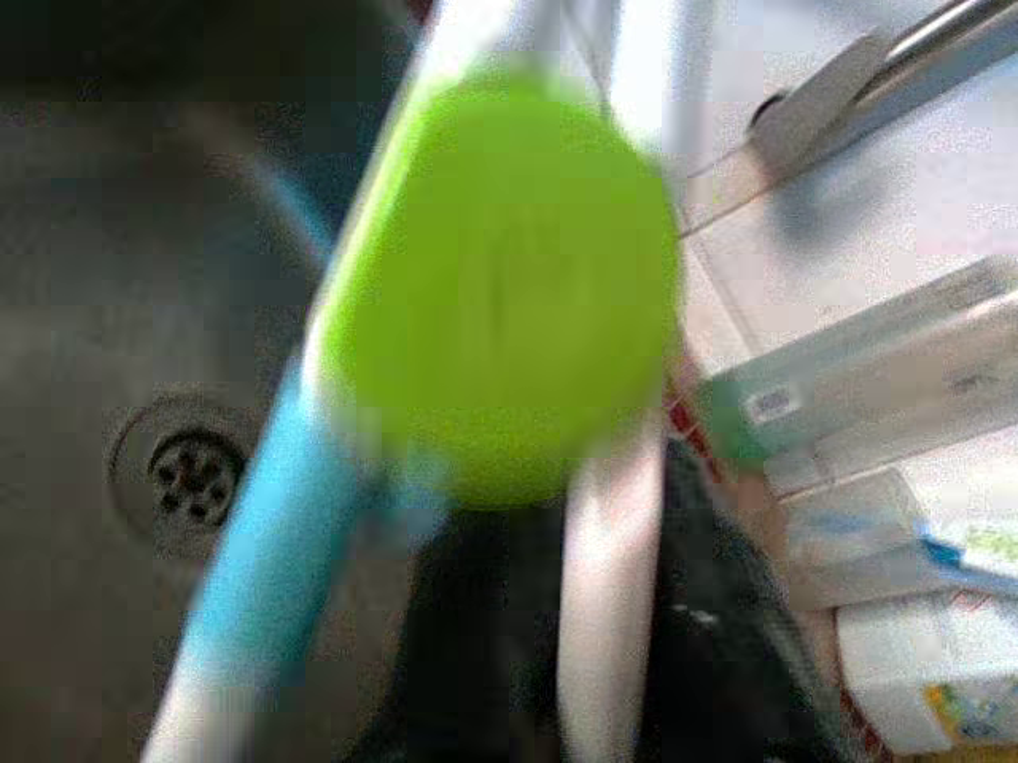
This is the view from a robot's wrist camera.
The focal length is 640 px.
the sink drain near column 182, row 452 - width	2.1 inches
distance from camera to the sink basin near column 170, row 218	13.2 inches
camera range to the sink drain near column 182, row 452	11.8 inches
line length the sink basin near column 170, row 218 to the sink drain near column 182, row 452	4.9 inches
